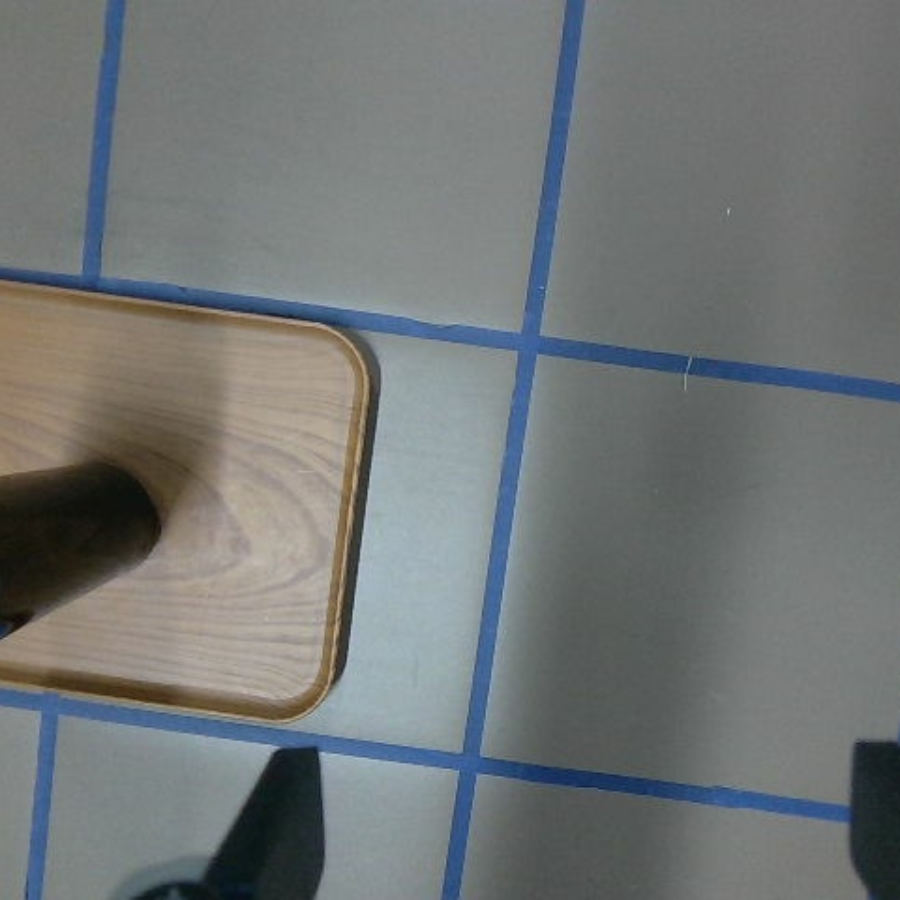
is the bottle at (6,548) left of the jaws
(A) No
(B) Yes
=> B
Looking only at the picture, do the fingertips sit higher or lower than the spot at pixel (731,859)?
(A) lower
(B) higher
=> B
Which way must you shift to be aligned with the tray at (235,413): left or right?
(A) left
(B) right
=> A
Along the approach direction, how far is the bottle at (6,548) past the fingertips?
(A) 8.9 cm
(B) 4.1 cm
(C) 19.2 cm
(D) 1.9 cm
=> C
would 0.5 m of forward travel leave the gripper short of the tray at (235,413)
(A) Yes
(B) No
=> B
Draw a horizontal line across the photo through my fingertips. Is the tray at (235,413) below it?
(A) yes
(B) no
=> B
